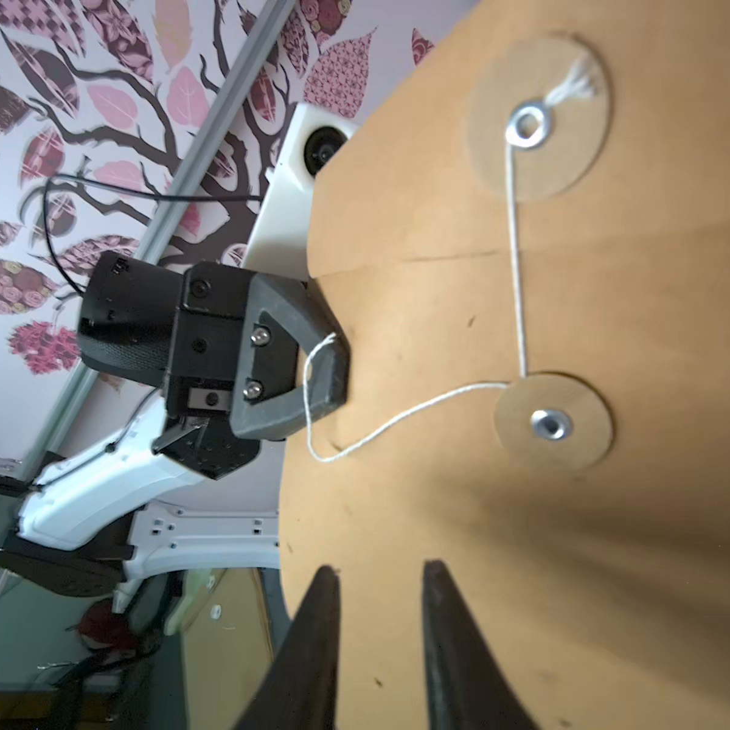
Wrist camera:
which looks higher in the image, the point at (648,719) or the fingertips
the fingertips
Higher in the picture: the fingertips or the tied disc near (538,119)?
the tied disc near (538,119)
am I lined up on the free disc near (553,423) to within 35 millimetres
no
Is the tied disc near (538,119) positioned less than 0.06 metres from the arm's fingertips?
no
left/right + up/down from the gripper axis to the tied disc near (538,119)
right by 26 millimetres; up by 90 millimetres
